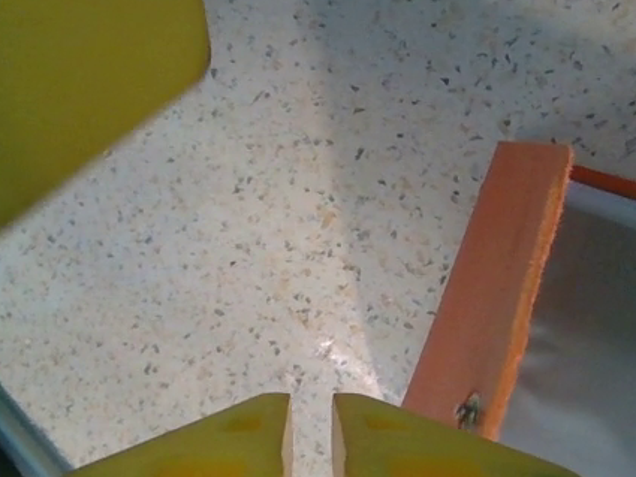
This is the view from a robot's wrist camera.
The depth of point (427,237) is 181 millimeters.
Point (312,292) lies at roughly 203 millimeters from the camera.
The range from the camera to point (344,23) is 194 millimeters.
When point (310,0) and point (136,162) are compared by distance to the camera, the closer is point (310,0).
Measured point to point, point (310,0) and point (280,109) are 39 millimeters apart.
